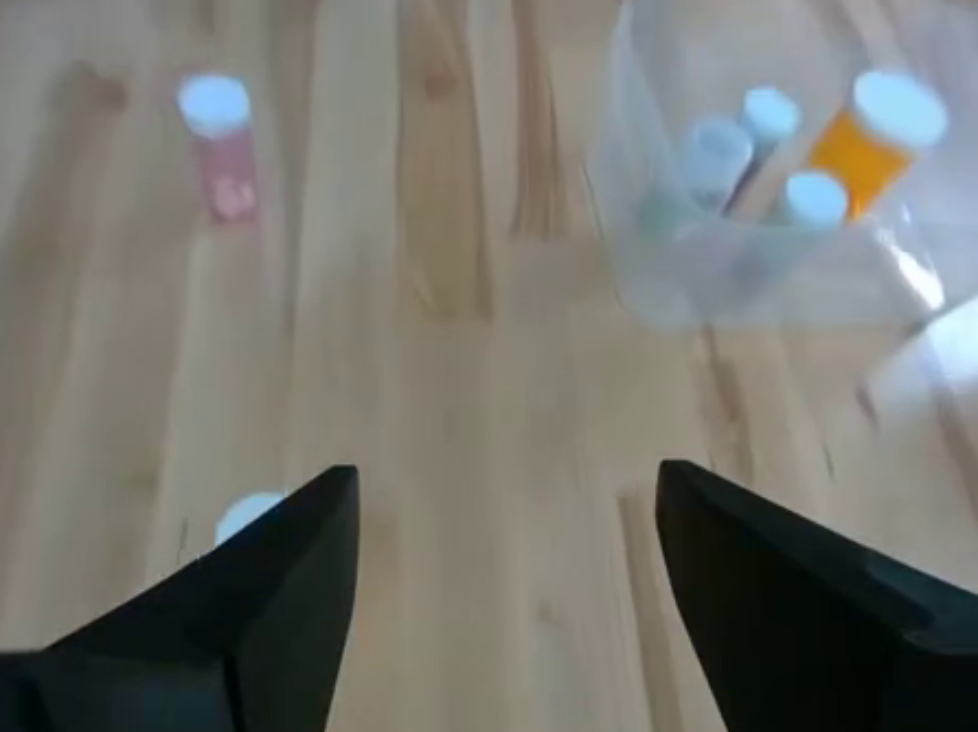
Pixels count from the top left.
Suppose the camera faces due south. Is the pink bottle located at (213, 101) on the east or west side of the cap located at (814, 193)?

east

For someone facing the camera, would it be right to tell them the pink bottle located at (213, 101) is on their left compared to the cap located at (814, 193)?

no

